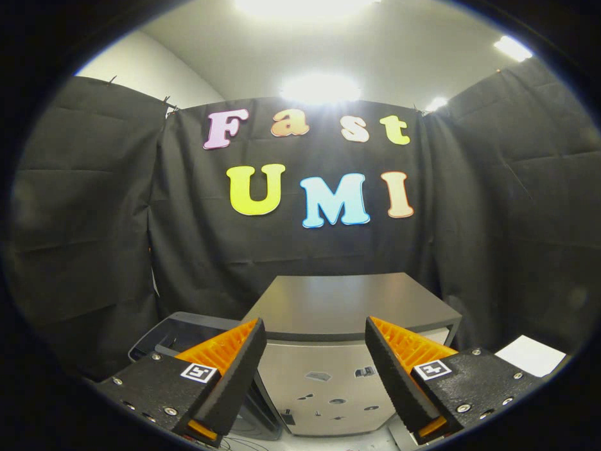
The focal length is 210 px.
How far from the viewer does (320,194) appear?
1.10 meters

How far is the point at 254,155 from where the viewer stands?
1143mm

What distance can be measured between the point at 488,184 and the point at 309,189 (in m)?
0.92

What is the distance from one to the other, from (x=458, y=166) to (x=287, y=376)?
47.90 inches

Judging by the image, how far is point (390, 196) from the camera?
3.455 ft

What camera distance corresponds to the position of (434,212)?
1.01 metres

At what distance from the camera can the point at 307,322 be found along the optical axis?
30.7cm

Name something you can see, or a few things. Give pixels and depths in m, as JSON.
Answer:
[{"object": "washing machine", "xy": [325, 386], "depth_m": 0.282}]

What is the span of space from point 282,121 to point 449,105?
1.05 metres

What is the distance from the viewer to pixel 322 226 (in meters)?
1.09

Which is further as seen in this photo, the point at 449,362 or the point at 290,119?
the point at 290,119

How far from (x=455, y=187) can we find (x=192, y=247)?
1.44m

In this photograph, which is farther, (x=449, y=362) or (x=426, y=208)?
(x=426, y=208)

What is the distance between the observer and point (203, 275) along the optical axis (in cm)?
102.6

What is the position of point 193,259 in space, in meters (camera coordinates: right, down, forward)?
(-0.581, 0.204, 1.020)

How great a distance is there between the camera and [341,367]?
276 mm

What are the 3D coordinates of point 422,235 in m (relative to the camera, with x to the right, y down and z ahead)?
(0.671, 0.058, 1.020)

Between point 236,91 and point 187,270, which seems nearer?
point 187,270
